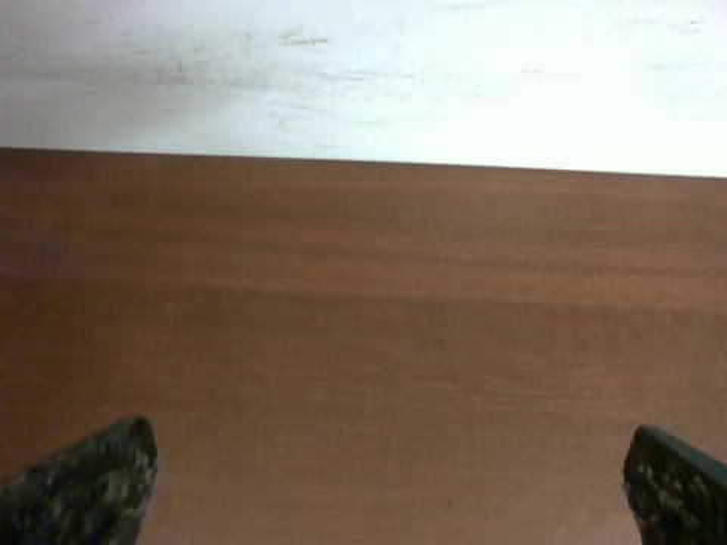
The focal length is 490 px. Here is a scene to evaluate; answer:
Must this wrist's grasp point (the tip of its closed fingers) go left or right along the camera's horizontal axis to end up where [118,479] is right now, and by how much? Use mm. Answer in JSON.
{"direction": "left", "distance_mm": 47}

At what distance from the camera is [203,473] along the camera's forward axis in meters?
0.450

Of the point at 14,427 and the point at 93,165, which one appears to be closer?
the point at 14,427

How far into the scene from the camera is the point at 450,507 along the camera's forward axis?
422 mm

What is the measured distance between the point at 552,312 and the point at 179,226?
39.3cm

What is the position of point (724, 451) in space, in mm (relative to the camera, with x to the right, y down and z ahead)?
(325, 162, 415)

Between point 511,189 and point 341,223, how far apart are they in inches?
7.23

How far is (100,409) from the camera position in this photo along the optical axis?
0.477 metres

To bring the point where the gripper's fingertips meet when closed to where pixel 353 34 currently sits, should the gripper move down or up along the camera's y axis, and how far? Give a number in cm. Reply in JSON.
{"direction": "up", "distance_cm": 21.2}

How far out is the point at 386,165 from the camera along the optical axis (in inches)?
21.10

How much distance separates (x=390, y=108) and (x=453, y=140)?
77 mm

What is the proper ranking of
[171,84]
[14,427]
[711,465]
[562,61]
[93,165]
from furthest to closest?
[93,165]
[14,427]
[171,84]
[562,61]
[711,465]

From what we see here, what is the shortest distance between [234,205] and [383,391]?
0.828ft

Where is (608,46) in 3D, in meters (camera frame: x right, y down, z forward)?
(0.182, -0.169, 0.352)

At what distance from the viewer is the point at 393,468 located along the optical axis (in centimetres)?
43.7

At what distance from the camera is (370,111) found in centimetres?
45.7

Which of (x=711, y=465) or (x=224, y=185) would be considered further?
(x=224, y=185)

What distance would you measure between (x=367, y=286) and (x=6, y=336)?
0.359 metres

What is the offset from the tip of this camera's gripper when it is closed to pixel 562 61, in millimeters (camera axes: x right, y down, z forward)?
(149, -199, 276)

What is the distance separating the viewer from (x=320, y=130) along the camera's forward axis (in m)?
0.494

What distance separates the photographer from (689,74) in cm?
36.8

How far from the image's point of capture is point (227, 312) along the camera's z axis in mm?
497

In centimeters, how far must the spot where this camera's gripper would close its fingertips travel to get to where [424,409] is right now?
37.1

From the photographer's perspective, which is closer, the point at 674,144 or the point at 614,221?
the point at 674,144

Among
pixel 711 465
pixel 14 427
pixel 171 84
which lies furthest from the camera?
pixel 14 427

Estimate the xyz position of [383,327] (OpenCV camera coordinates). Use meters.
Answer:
(0.021, 0.054, 0.479)

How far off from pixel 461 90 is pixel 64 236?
43.4 centimetres
